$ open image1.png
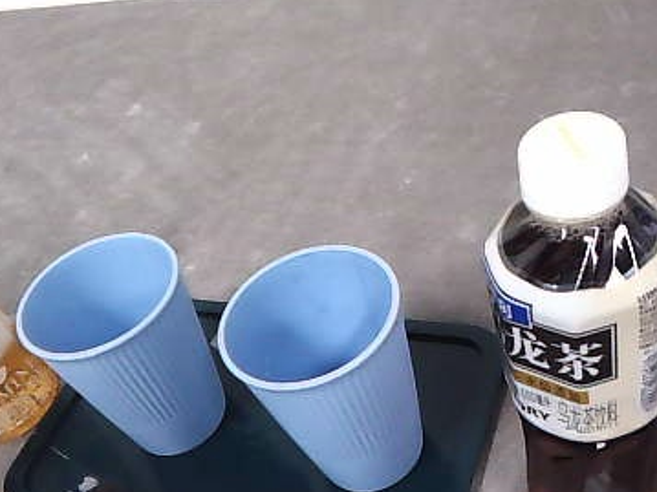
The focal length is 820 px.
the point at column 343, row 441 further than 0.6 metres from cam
Nope.

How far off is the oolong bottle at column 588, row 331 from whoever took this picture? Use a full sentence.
The photo places the oolong bottle at column 588, row 331 at a depth of 0.247 metres.

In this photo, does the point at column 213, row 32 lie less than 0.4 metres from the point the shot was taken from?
Nope.

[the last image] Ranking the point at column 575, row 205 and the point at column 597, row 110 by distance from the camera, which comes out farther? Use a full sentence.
For the point at column 575, row 205 versus the point at column 597, row 110, the deeper object is the point at column 597, row 110.

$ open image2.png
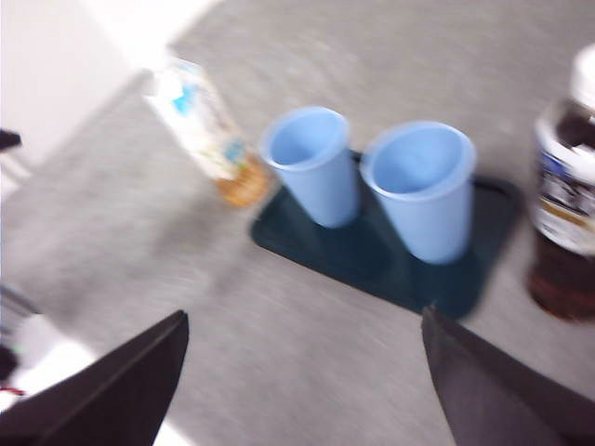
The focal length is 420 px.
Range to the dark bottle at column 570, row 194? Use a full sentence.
The dark bottle at column 570, row 194 is at a depth of 0.229 metres.

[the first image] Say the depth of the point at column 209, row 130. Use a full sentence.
The range from the camera to the point at column 209, row 130 is 0.680 metres.

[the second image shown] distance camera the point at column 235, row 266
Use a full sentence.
The distance from the camera to the point at column 235, row 266 is 0.473 metres.

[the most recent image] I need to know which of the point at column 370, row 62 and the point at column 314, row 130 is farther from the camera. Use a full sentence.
Depth comparison of the point at column 370, row 62 and the point at column 314, row 130: the farther is the point at column 370, row 62.

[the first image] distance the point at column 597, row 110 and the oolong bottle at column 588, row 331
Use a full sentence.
Measured point to point, the point at column 597, row 110 and the oolong bottle at column 588, row 331 are 0.359 metres apart.

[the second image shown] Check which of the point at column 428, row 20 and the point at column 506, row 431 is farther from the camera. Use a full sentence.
For the point at column 428, row 20 versus the point at column 506, row 431, the deeper object is the point at column 428, row 20.

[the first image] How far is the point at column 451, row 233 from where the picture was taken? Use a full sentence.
Along the camera's viewing axis, the point at column 451, row 233 is 0.523 metres out.

